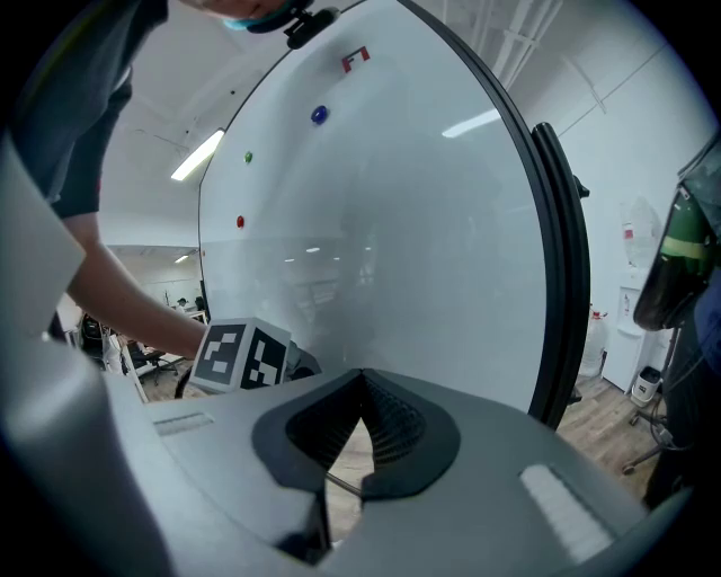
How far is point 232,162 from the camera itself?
0.398m

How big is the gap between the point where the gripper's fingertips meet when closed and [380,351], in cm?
11.2

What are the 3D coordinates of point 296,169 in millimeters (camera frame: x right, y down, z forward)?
(-110, -193, 245)

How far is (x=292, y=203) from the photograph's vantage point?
259 millimetres

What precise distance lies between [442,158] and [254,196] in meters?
0.388

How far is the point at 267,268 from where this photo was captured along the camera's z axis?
32.6cm

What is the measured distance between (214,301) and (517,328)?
0.999 metres

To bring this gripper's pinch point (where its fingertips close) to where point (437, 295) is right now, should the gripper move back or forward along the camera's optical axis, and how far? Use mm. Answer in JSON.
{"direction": "forward", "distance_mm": 59}

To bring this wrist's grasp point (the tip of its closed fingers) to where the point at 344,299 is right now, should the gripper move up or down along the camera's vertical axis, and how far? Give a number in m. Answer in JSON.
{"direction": "up", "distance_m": 0.033}

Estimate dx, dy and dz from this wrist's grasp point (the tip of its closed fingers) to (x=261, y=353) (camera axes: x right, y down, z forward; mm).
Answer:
(-82, 8, 25)

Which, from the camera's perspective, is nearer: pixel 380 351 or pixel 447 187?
pixel 447 187

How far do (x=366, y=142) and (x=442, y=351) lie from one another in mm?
263

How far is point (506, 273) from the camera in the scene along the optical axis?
0.420 feet

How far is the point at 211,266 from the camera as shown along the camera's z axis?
1.995 feet

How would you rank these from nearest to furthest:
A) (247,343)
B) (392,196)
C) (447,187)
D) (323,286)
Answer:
(247,343), (447,187), (392,196), (323,286)

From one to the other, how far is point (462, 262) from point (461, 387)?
13.9 cm

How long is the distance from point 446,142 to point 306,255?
0.765 feet

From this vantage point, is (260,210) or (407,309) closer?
(407,309)

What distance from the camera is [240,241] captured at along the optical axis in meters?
0.388

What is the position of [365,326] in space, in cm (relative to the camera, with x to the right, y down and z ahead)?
(0.4, 5.5, 21.7)

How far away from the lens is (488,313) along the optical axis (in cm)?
14.1

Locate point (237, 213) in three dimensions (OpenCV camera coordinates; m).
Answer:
(-0.345, -0.195, 0.388)

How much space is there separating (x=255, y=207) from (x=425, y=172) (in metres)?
0.359

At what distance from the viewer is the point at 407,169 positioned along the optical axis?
0.160 m

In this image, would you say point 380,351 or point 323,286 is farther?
point 323,286

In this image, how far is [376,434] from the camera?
8.1 cm

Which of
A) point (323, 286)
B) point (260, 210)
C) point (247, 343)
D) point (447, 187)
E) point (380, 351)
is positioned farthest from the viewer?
point (260, 210)
